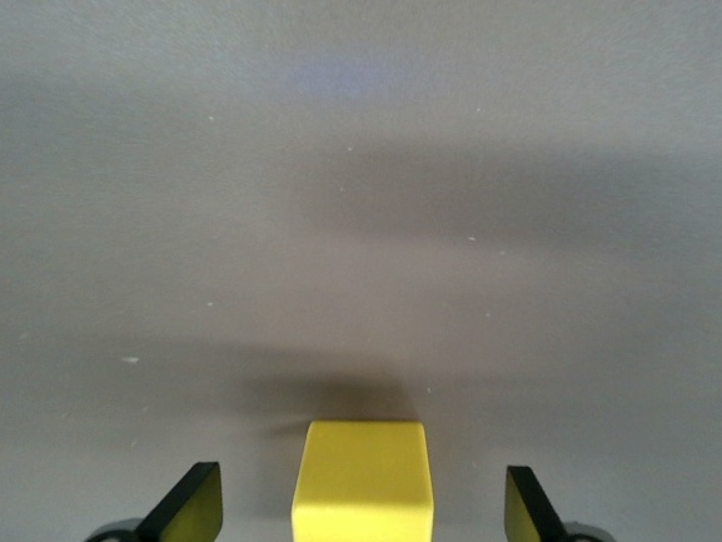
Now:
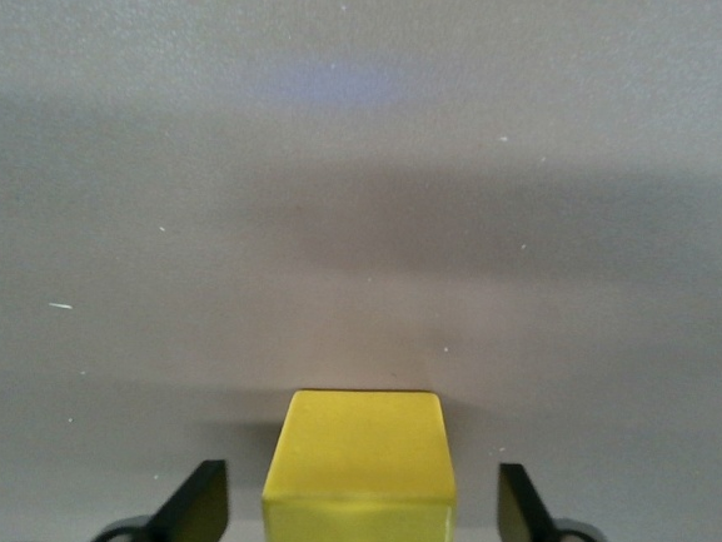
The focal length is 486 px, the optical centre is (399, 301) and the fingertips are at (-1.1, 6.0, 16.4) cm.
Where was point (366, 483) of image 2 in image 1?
[367, 502]
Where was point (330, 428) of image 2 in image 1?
[339, 455]
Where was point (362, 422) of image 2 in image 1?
[363, 448]
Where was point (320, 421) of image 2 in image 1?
[331, 448]
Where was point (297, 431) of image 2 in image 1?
[313, 456]
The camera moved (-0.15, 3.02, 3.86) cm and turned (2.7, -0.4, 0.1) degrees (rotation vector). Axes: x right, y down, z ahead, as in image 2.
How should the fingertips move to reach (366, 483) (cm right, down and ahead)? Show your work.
Same point in image 1: (367, 502)
Lens distortion: small
With the camera's turn undone = (367, 502) rotated by (-2.7, 0.4, -0.1) degrees = (370, 529)
Shift in y = 529 - 483 = 46 px
Pixels from centre = 529 - 301 = 228 px
Depth = (focal length * move down - pixels from centre * move ahead) / shift = (486 * 3.02 - 228 * 3.86) / 46 = (1467.72 - 880.08) / 46 = 587.64 / 46 = 12.8 cm
Right of the camera = (x - centre x) * depth / focal length = (366 - 399) * 12.8 / 486 = -0.9 cm
Down from the camera = (y - centre y) * depth / focal length = (483 - 301) * 12.8 / 486 = 4.8 cm
Offset = (right, down, depth) - fingertips = (-0.9, 4.8, 12.8) - (-1.1, 6.0, 16.4) = (0.2, -1.2, -3.6) cm
Would the fingertips close on that exact spot? maybe
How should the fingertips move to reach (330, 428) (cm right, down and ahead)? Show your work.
Same point in image 1: (339, 455)
Lens distortion: small
With the camera's turn undone = (339, 455) rotated by (-2.7, 0.4, -0.1) degrees = (342, 481)
Shift in y = 481 - 428 = 53 px
Pixels from centre = 481 - 301 = 180 px
Depth = (focal length * move down - pixels from centre * move ahead) / shift = (486 * 3.02 - 180 * 3.86) / 53 = (1467.72 - 694.8) / 53 = 772.92 / 53 = 14.6 cm
Right of the camera = (x - centre x) * depth / focal length = (330 - 399) * 14.6 / 486 = -2.1 cm
Down from the camera = (y - centre y) * depth / focal length = (428 - 301) * 14.6 / 486 = 3.8 cm
Offset = (right, down, depth) - fingertips = (-2.1, 3.8, 14.6) - (-1.1, 6.0, 16.4) = (-1.0, -2.2, -1.8) cm
Would the fingertips close on that exact spot? no
